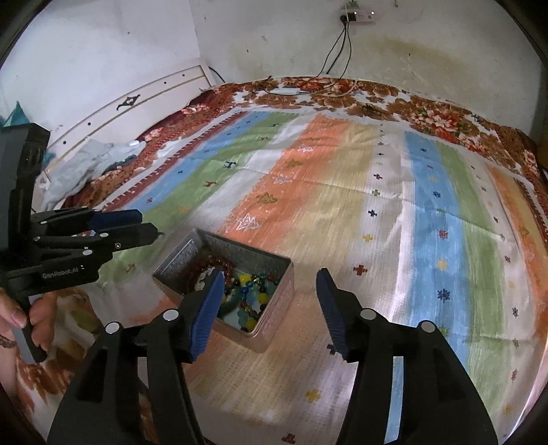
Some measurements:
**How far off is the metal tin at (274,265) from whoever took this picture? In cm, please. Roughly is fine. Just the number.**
23

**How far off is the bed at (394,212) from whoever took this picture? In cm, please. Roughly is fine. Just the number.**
32

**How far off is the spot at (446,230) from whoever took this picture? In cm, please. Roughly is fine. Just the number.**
28

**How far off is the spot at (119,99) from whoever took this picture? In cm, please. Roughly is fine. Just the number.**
67

